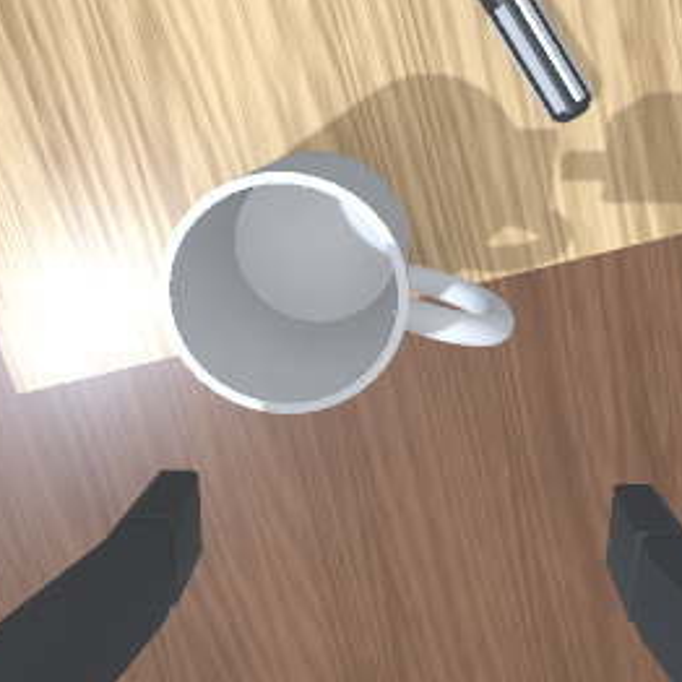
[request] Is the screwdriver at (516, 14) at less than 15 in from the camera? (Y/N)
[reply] Y
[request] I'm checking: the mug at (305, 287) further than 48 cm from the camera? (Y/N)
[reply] N
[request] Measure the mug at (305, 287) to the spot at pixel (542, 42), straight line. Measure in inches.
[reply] approx. 4.9 in
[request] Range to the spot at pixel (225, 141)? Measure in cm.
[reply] approx. 25.5 cm
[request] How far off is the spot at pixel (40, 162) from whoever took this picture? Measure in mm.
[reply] approx. 265 mm
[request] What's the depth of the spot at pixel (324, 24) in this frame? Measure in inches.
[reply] approx. 9.4 in
